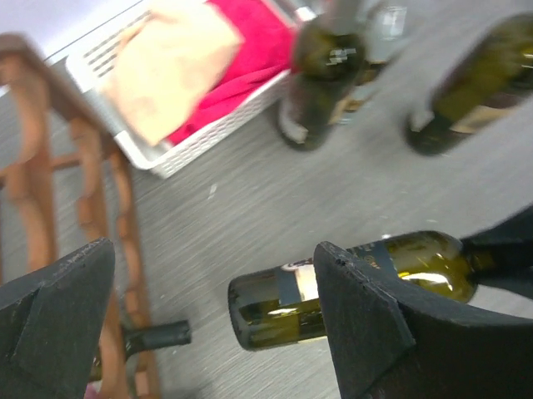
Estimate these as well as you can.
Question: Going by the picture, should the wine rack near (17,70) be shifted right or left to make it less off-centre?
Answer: right

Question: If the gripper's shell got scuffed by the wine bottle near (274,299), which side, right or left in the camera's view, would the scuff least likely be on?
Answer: left

